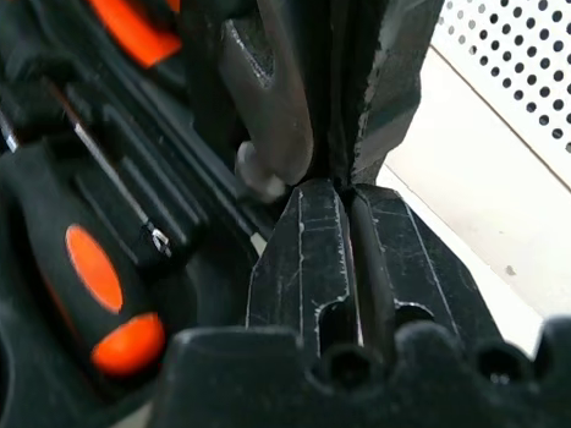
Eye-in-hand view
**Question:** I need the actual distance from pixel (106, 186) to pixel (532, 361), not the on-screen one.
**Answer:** 154 mm

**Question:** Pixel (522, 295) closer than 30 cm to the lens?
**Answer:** yes

